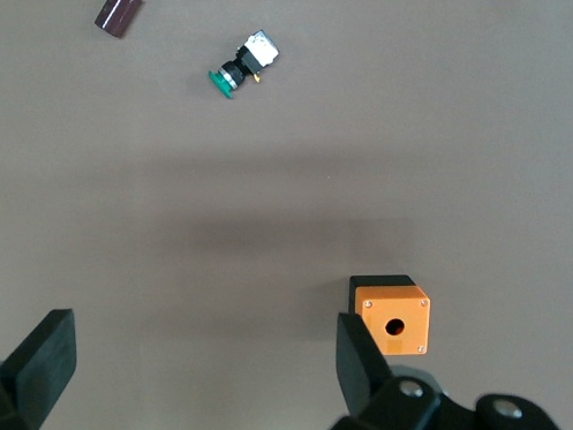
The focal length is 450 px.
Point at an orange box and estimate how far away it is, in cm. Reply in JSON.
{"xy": [393, 307], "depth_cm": 50.2}
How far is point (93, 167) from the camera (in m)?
0.539
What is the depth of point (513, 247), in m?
0.552
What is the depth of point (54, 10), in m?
0.507
